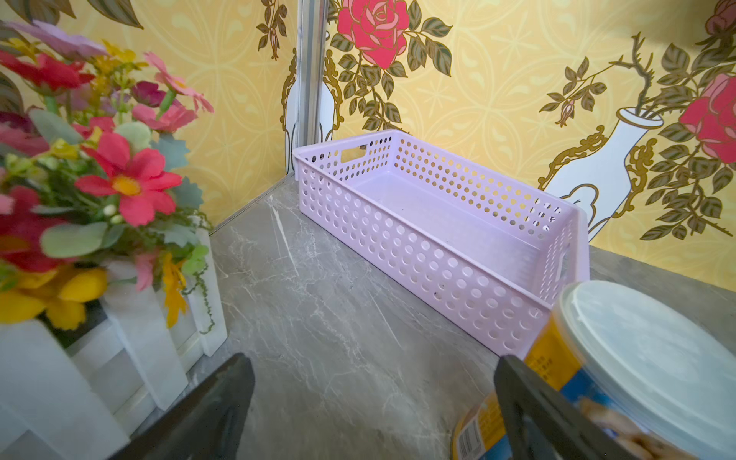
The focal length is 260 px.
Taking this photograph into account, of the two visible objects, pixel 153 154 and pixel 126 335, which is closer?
pixel 153 154

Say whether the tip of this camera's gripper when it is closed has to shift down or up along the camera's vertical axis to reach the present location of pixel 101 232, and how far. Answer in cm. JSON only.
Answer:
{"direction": "up", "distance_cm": 4.8}

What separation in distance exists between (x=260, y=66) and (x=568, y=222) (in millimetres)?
494

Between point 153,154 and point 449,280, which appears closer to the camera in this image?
point 153,154

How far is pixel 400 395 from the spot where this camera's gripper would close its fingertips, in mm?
137

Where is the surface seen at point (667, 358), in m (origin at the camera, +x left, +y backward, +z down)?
(-0.108, -0.093, 0.046)

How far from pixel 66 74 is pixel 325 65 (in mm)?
439

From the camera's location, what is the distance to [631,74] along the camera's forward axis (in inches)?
14.82

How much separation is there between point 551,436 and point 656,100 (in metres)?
0.542

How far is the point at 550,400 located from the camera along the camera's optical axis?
72 mm

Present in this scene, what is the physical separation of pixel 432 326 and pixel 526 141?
366 mm

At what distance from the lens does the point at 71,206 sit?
84 mm

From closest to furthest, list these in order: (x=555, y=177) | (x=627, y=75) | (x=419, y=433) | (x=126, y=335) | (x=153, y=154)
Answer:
(x=153, y=154) → (x=126, y=335) → (x=419, y=433) → (x=627, y=75) → (x=555, y=177)

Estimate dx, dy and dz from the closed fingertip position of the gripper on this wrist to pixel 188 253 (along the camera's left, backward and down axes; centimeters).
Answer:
(8.4, -2.3, -3.7)

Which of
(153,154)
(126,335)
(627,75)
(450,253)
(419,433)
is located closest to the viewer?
(153,154)

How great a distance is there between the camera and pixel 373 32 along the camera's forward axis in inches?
17.20

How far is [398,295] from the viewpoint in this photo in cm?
28.8

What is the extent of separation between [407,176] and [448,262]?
29.9cm

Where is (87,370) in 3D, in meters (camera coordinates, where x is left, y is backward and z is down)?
(0.130, -0.119, 0.064)

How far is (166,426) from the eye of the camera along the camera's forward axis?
0.063 m

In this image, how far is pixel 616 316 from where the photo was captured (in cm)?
10.7

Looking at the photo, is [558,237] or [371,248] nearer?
[371,248]

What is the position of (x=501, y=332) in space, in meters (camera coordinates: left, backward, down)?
(-0.123, -0.238, 0.095)

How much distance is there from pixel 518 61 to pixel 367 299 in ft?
1.360

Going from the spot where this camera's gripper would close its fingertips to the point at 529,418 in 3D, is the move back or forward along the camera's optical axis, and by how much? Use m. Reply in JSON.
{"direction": "back", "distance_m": 0.018}

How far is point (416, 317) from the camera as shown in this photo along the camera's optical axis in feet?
0.882

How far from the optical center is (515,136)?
0.453 metres
